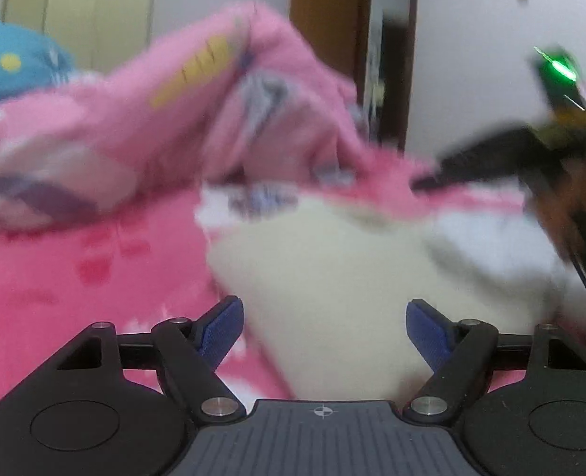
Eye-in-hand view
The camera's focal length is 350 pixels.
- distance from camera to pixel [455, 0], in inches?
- 57.7 in, roughly.
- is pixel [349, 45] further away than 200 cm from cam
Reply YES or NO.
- YES
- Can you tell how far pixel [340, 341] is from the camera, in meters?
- 0.211 m.
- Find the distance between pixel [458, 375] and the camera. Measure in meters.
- Its depth is about 0.070 m.
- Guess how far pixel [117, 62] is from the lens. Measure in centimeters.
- 176.5 cm.
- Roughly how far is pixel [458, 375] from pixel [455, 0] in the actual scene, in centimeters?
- Close to 210.7 cm.
